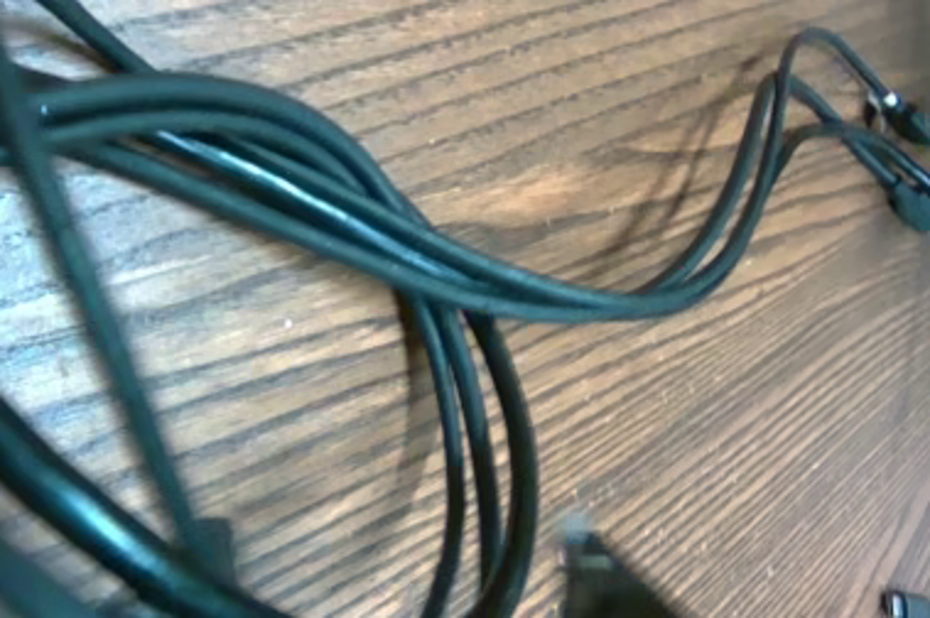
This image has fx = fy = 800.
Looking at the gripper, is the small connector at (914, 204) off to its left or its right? right
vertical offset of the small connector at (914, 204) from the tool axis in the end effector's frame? down: 3.9 centimeters
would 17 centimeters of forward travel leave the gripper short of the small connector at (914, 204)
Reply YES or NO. YES
